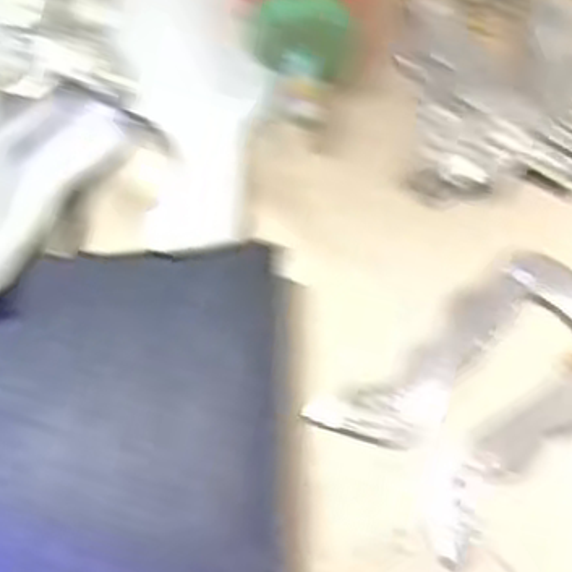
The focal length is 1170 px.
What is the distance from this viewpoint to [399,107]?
1.553ft

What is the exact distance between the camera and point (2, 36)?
1.577ft

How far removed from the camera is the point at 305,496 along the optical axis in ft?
1.340

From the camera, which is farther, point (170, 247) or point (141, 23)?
point (141, 23)

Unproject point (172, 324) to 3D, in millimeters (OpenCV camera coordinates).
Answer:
(-40, 14, 424)

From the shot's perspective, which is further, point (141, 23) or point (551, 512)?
point (141, 23)

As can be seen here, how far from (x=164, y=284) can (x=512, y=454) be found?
0.456 feet

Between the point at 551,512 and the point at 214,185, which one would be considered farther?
the point at 214,185

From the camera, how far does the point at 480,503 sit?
41.0cm

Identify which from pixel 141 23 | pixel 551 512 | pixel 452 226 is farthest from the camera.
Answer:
pixel 141 23

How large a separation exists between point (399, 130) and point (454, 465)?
5.42 inches

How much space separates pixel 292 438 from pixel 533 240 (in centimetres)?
12.1

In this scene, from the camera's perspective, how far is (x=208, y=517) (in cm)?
39.1

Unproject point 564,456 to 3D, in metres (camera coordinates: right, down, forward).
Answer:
(0.098, 0.060, 0.415)

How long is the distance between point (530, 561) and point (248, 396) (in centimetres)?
11.1

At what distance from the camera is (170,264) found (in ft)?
1.436

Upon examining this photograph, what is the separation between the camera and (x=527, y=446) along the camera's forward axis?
417 millimetres

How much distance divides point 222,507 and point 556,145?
0.634 ft

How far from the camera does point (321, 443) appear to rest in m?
0.416

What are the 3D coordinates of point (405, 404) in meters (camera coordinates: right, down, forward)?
(0.043, 0.042, 0.423)

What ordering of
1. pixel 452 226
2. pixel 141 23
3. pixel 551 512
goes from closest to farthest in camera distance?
pixel 551 512
pixel 452 226
pixel 141 23

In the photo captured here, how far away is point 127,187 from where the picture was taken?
473 millimetres

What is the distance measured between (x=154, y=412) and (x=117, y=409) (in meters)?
0.013
